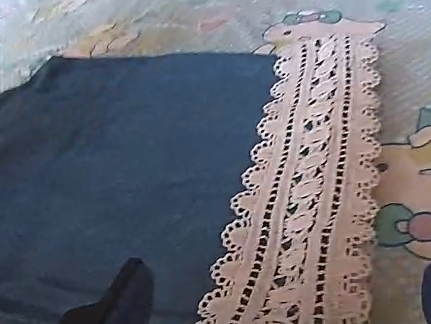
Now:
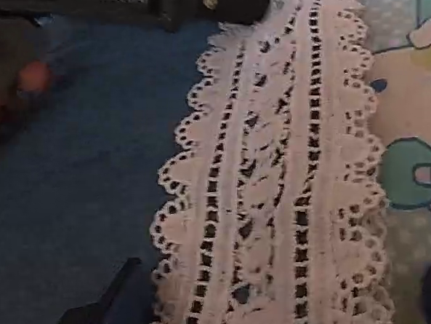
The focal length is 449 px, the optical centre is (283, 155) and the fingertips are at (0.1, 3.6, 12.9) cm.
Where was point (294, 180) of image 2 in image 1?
[322, 218]
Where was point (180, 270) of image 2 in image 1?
[240, 261]
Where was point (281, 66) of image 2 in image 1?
[320, 145]
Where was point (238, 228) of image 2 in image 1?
[281, 243]
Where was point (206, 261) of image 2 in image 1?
[259, 258]
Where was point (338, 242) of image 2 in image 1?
[344, 255]
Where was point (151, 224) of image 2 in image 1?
[222, 232]
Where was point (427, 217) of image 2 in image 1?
[401, 251]
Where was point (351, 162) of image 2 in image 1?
[357, 213]
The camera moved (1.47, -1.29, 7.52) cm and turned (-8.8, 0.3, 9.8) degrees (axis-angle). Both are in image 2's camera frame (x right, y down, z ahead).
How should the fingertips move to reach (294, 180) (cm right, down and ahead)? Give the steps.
Match in image 1: (322, 218)
Lens distortion: small
Corrected for the turn = (322, 218) rotated by (8.8, -0.3, -9.8) degrees = (324, 142)
Shift in y = 142 - 180 = -38 px
Pixels from centre = 142 - 155 = -13 px
Depth = (focal length * move down - pixels from centre * move ahead) / shift = (449 * (-1.29) - (-13) * 7.52) / (-38) = (-579.21 - (-97.76)) / (-38) = -481.45 / (-38) = 12.7 cm
Right of the camera = (x - centre x) * depth / focal length = (294 - 283) * 12.7 / 449 = 0.3 cm
Down from the camera = (y - centre y) * depth / focal length = (180 - 155) * 12.7 / 449 = 0.7 cm
Offset = (right, down, depth) - fingertips = (0.3, 0.7, 12.7) - (0.1, 3.6, 12.9) = (0.2, -2.9, -0.2) cm
Between the fingers? no
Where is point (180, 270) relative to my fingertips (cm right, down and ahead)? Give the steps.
Match in image 1: (240, 261)
Lens distortion: small
Corrected for the turn = (240, 261) rotated by (8.8, -0.3, -9.8) degrees = (251, 196)
Shift in y = 196 - 270 = -74 px
Pixels from centre = 196 - 155 = 41 px
Depth = (focal length * move down - pixels from centre * move ahead) / shift = (449 * (-1.29) - 41 * 7.52) / (-74) = (-579.21 - 308.32) / (-74) = -887.53 / (-74) = 12.0 cm
Right of the camera ~ -2.9 cm
Down from the camera ~ 3.2 cm
Offset = (right, down, depth) - fingertips = (-2.9, 3.2, 12.0) - (0.1, 3.6, 12.9) = (-3.0, -0.4, -0.9) cm
Between the fingers? maybe
